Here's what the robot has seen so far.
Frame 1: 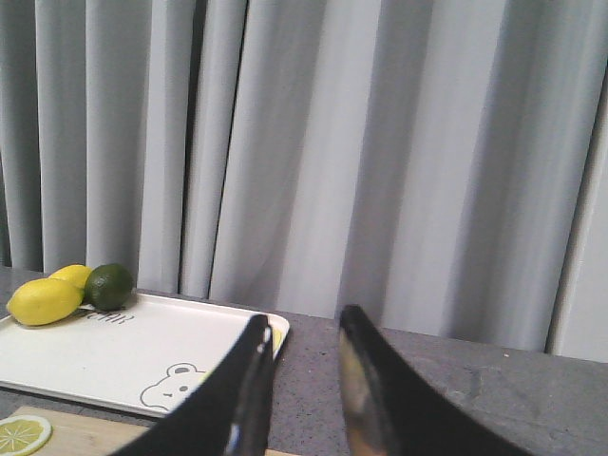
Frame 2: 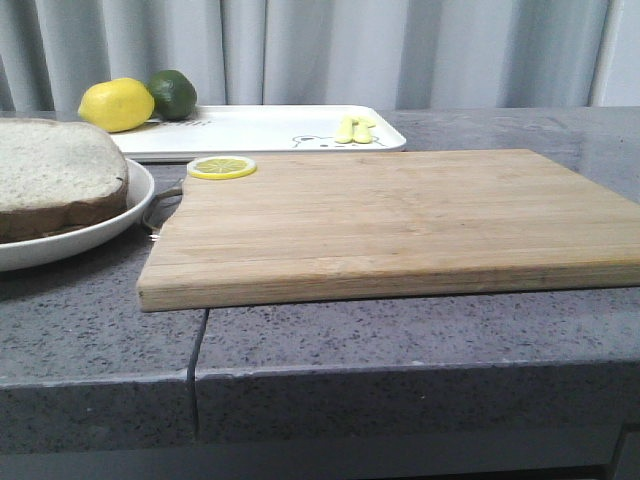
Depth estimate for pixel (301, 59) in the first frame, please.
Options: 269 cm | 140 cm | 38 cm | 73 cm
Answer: 73 cm
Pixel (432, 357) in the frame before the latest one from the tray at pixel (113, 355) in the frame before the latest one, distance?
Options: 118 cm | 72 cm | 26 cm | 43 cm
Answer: 43 cm
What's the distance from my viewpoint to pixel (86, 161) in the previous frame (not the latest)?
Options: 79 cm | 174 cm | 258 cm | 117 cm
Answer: 79 cm
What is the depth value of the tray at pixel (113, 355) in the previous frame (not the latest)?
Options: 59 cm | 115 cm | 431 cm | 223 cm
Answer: 59 cm
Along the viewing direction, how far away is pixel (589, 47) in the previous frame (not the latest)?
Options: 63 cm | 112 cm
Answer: 63 cm
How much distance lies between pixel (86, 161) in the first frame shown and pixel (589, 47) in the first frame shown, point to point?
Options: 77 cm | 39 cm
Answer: 77 cm
